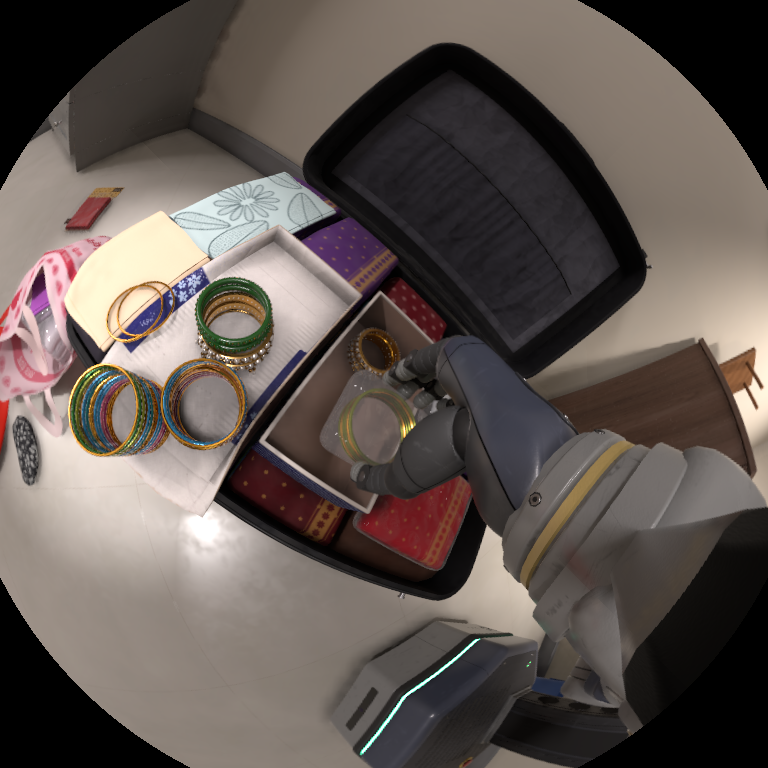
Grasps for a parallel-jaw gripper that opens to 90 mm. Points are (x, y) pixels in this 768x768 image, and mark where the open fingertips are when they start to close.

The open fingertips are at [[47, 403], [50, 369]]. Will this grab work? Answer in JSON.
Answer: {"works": false, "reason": "slips"}

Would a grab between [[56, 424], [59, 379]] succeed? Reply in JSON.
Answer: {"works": true}

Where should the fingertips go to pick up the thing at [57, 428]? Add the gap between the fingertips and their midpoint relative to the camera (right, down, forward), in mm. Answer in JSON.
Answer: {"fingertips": [[30, 418], [61, 392]], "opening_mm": 90, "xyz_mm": [-538, 34, 144]}

